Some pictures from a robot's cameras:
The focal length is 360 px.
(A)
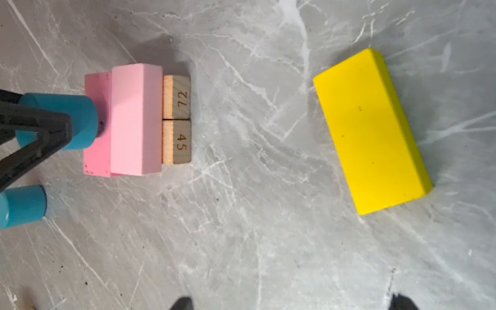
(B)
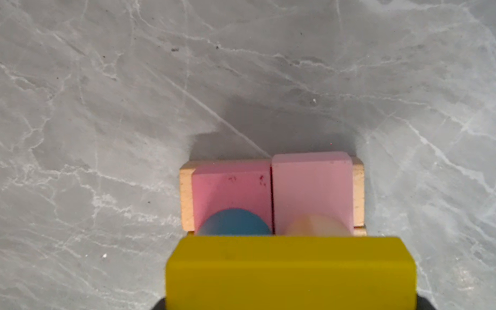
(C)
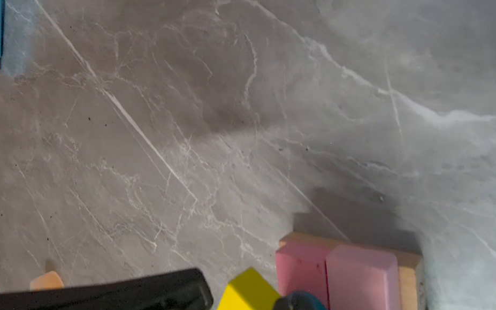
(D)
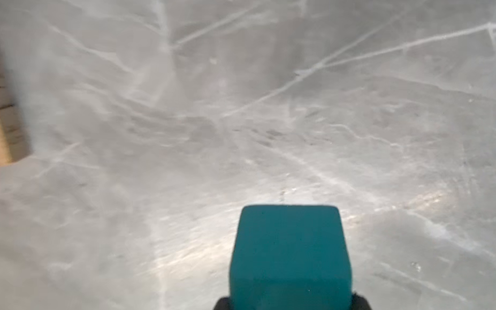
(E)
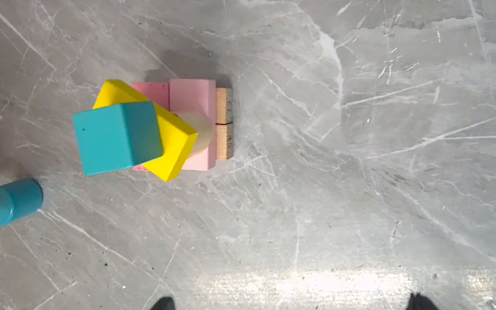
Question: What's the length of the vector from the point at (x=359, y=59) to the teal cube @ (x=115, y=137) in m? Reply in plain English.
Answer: approx 0.163 m

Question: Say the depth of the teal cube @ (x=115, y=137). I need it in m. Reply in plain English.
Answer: The camera is 0.190 m from the teal cube @ (x=115, y=137).

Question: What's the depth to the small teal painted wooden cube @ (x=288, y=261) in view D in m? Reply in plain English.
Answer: Approximately 0.091 m.

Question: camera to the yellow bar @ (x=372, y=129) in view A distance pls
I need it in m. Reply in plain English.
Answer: Maybe 0.143 m.

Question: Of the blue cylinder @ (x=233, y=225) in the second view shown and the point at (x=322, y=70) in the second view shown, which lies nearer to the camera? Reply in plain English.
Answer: Pretty sure it's the blue cylinder @ (x=233, y=225) in the second view shown.

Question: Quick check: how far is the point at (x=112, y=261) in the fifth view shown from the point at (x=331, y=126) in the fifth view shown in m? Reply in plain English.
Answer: Approximately 0.215 m.

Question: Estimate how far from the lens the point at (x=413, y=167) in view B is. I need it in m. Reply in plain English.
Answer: Around 0.155 m.

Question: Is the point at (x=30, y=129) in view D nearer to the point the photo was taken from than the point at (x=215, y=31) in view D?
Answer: No

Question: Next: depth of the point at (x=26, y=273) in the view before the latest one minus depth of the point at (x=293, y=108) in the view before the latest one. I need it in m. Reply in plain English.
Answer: The point at (x=26, y=273) in the view before the latest one sits 0.054 m further back.

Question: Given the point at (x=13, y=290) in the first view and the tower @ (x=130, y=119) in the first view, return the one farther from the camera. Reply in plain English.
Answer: The point at (x=13, y=290) in the first view is farther.

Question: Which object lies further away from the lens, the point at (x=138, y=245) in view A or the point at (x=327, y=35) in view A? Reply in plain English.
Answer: Probably the point at (x=138, y=245) in view A.

